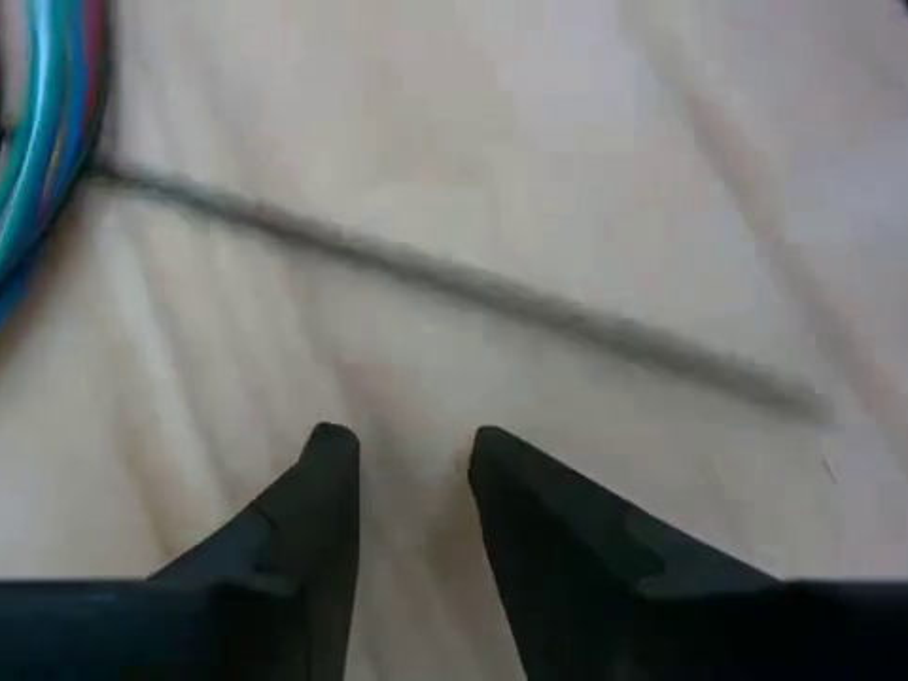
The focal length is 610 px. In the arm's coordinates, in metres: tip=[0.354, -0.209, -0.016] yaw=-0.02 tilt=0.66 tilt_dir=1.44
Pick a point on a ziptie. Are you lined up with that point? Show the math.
Ziptie: pixel (475, 284)
Going straight down, the gripper lands at: (423, 453)
Error right in the image ≈ 0.006 m
Error up in the image ≈ 0.023 m
Image right, in the arm's axes = (cos(yaw), sin(yaw)) = (cos(-0.02), sin(-0.02)) = (1.000, -0.020)
Image up, in the arm's axes = (-sin(yaw), cos(yaw)) = (0.020, 1.000)
Move = error right * image right + error up * image up = 0.006 * (1.000, -0.020) + 0.023 * (0.020, 1.000) = (0.006, 0.023) m
Goal = tip + move = (0.354, -0.209) + (0.006, 0.023) = (0.360, -0.186) m
Length of the move = sqrt(0.006^2 + 0.023^2) = 0.024 m
Lined up (within 0.02 m)? 0.024 >= 0.02, so no
